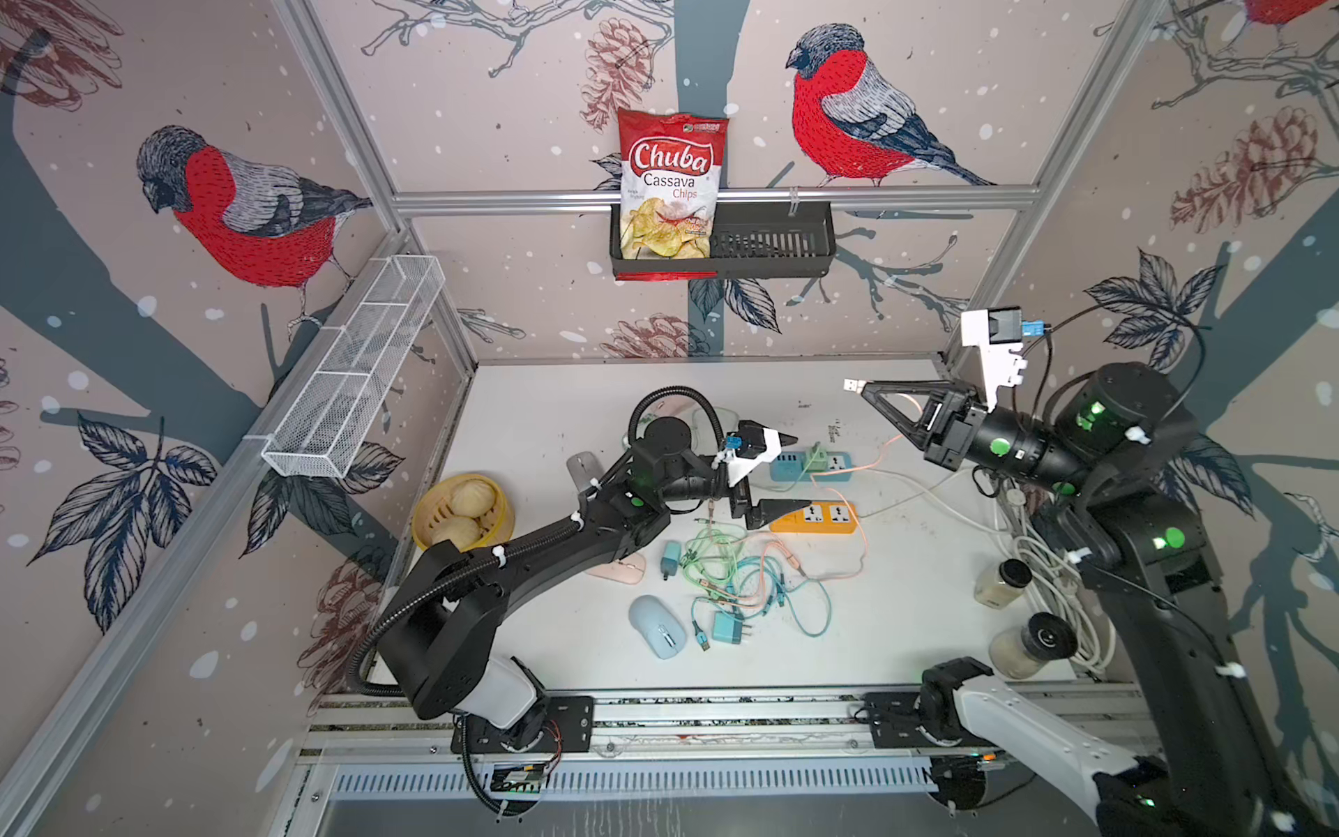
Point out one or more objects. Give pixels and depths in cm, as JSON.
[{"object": "teal multi-head charging cable", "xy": [735, 598], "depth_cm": 85.4}, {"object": "aluminium back crossbar", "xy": [719, 195], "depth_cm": 89.1}, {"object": "clear shaker bottle black cap", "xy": [1000, 587], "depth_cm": 81.2}, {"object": "aluminium frame corner post", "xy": [317, 58], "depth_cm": 75.6}, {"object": "Chuba cassava chips bag", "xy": [671, 165], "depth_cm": 84.4}]
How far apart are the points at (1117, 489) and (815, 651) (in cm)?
54.9
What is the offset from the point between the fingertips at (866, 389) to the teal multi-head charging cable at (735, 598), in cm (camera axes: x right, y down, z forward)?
-9.8, 34.3, 34.2
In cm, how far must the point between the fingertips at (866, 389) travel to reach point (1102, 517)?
21.1
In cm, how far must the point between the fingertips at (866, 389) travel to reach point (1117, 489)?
21.2
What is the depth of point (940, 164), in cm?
93.3
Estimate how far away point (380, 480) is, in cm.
94.3
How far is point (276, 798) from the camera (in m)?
0.696
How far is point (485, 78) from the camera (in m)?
0.823
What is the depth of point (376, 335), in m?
0.848
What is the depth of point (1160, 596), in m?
0.367
